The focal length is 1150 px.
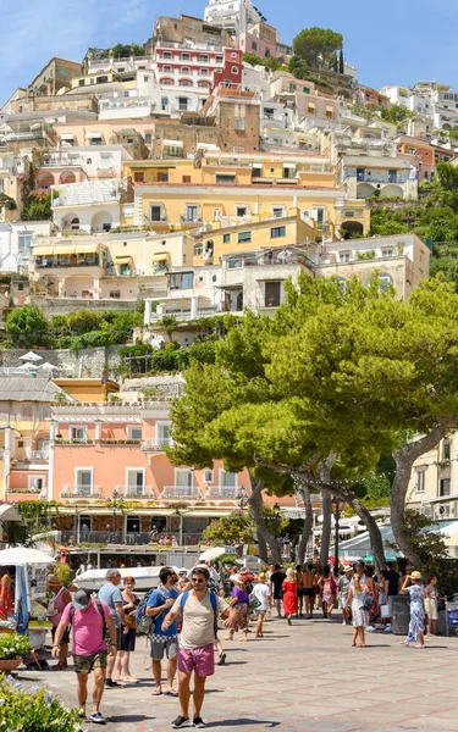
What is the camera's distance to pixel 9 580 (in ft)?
56.4

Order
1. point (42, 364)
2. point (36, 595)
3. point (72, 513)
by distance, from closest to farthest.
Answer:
point (36, 595) < point (72, 513) < point (42, 364)

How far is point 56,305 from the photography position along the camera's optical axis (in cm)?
7881

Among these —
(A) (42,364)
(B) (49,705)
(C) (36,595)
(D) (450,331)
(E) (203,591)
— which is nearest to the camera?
(B) (49,705)

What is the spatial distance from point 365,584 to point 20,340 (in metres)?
58.4

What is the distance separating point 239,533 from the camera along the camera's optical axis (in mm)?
43406

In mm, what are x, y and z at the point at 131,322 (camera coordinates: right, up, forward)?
(-6364, 2824, 74938)

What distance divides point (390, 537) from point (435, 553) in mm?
11937

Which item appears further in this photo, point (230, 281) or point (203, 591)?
point (230, 281)

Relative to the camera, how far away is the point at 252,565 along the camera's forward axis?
34000 millimetres

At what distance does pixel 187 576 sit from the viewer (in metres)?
17.6

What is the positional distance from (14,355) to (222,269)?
1456 cm

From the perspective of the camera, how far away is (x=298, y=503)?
162 feet

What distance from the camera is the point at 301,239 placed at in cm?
7544

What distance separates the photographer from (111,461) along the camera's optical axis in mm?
49406

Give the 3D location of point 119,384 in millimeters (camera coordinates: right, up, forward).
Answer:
(-6628, -1141, 69375)

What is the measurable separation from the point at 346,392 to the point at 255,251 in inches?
1971

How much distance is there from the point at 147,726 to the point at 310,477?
16.4 m

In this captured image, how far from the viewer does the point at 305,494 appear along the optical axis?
33.2 metres

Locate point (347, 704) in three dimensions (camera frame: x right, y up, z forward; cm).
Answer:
(130, -371, 1258)

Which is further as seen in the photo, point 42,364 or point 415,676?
point 42,364

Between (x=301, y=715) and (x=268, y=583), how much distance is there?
15.1 metres

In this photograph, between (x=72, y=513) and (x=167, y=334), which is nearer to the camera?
(x=72, y=513)
